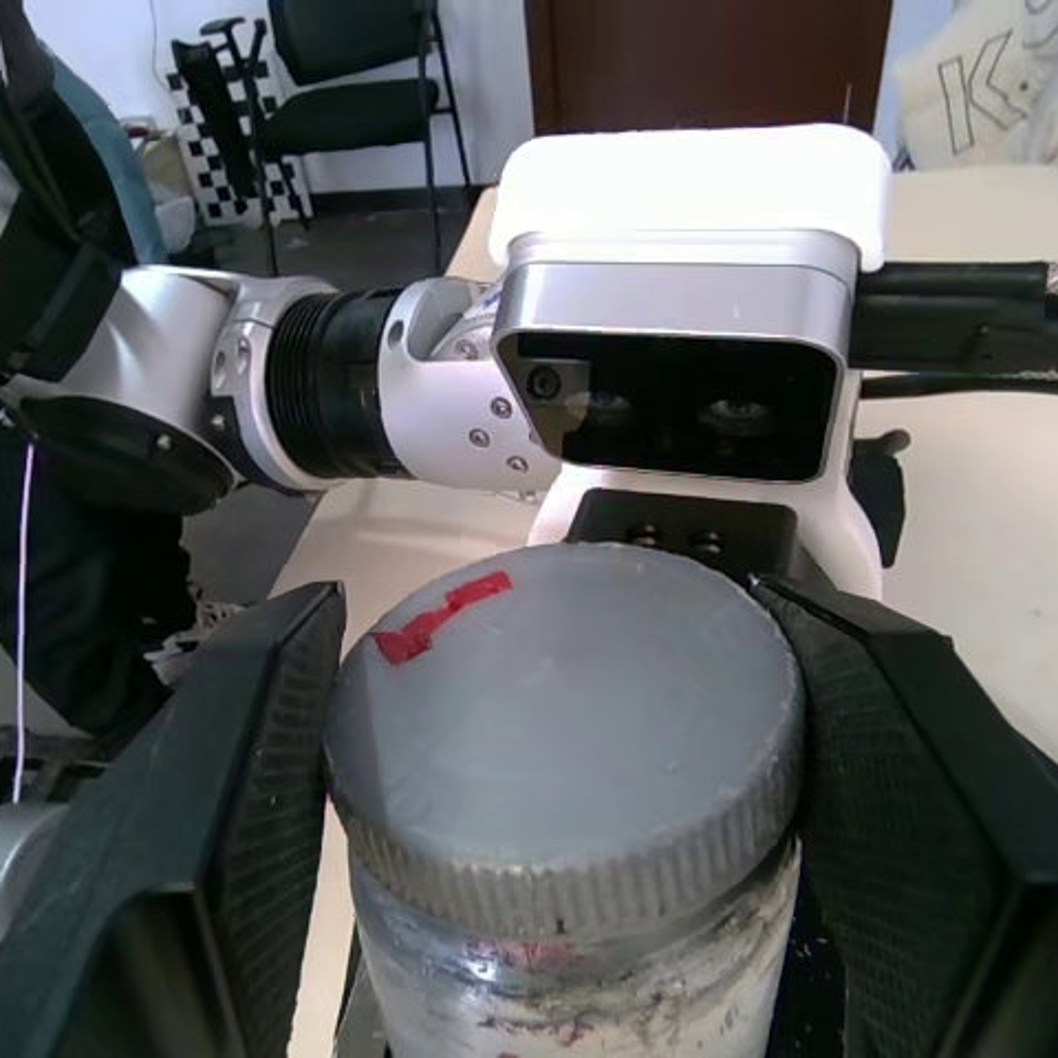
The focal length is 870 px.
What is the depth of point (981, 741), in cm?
6.5
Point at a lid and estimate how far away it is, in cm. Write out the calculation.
Location: (563, 750)
Edges: (327, 740), (799, 740)
Span in the image = 799 − 327 = 472 px
True span ≈ 4.5 cm
Depth = focal length × true span ÷ span in the image = 870 × 4.5 ÷ 472 = 8.3 cm
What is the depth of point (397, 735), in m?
0.08
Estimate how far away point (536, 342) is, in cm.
11.5
